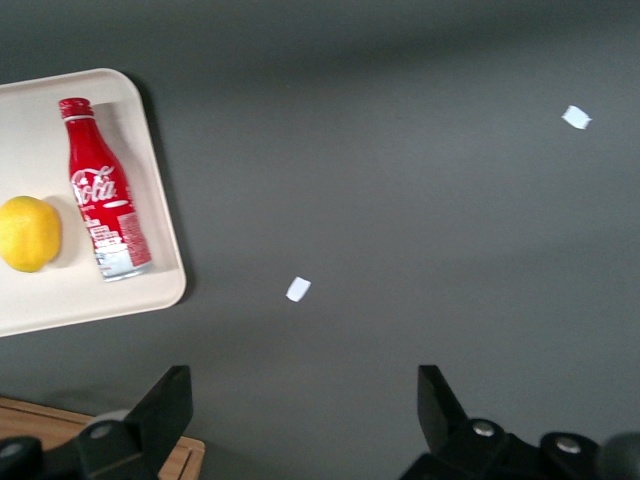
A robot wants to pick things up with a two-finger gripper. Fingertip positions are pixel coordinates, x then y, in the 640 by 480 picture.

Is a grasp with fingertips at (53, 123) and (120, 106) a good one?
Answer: No

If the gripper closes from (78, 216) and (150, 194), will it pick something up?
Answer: Yes

